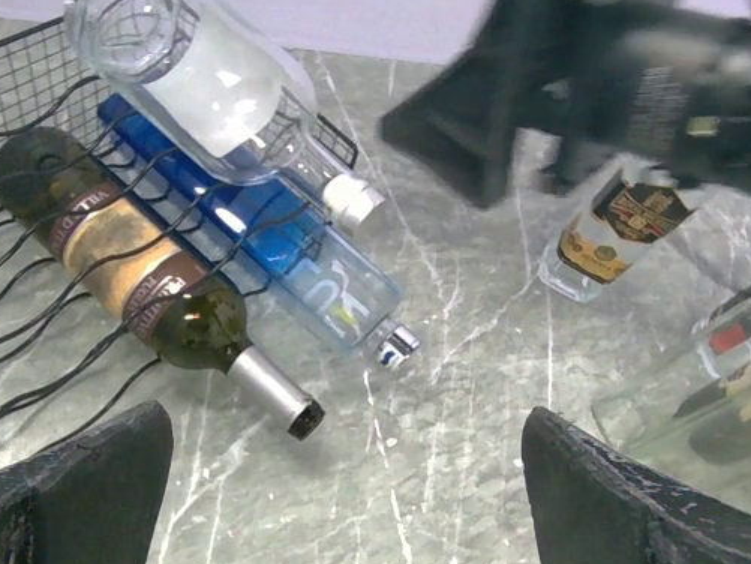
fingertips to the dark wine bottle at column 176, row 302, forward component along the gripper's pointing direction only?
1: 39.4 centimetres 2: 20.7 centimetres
2

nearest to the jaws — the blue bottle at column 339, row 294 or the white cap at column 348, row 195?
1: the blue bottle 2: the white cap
2

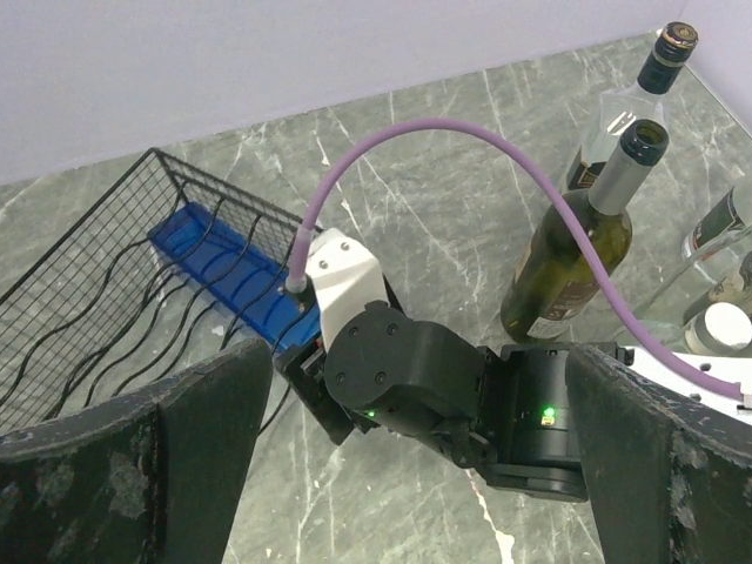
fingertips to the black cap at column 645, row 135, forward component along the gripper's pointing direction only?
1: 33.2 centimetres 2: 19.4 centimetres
2

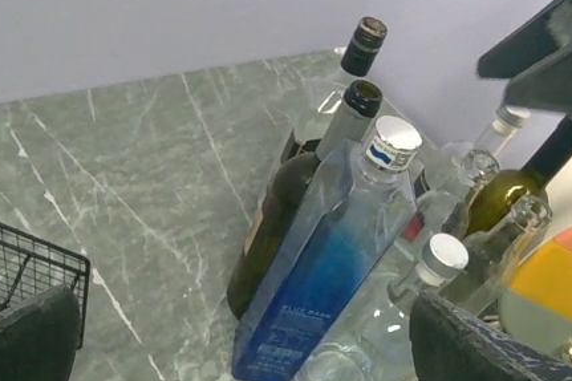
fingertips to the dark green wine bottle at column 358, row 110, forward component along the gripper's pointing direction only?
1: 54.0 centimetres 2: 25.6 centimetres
2

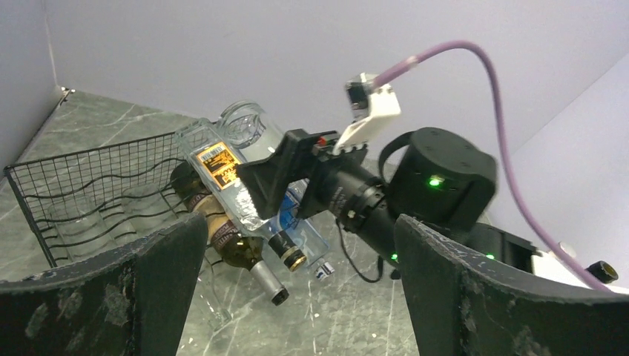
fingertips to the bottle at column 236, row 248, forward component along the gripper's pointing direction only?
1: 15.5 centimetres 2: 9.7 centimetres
1

